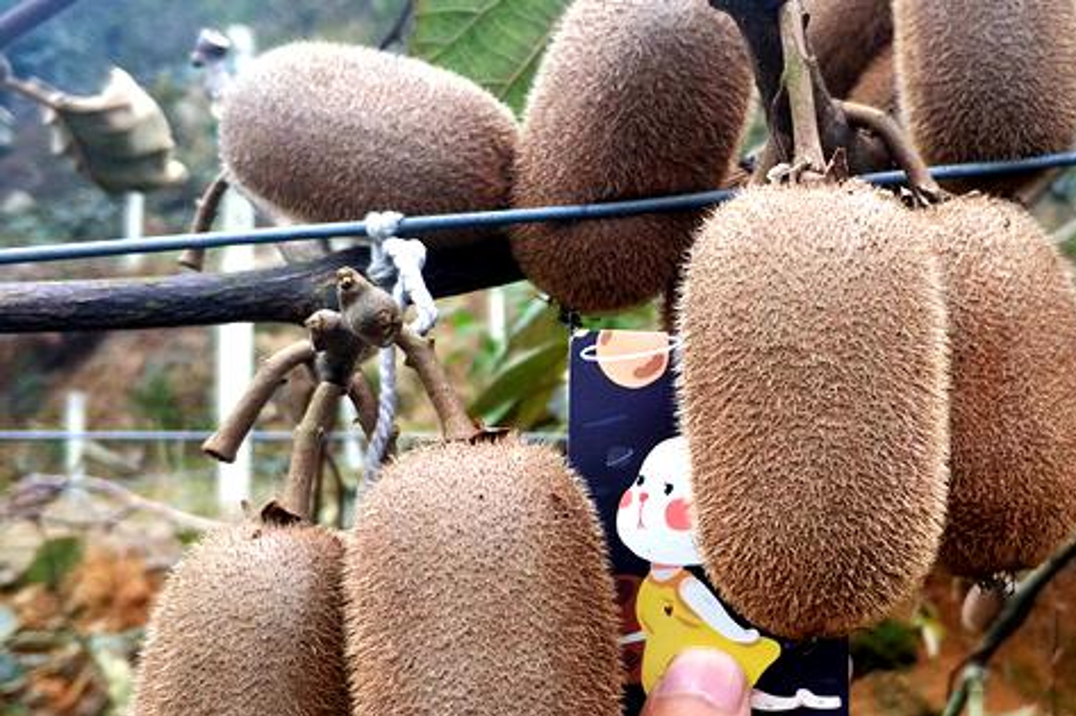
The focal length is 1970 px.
**Hey, which is nearer the camera, the fuzzy brown kiwi located at x=817, y=403 or the point at x=1068, y=60?**
the fuzzy brown kiwi located at x=817, y=403

**What is the depth value of the point at x=1043, y=383?**
approx. 12.9 inches

**Quick one: depth of the point at x=1052, y=460?**
approx. 12.8 inches

**Camera distance of the point at x=697, y=626?**
approx. 13.4 inches

**How much is the distance from the point at x=697, y=626 to the fuzzy brown kiwi located at x=817, y=403?**
approx. 2.2 inches

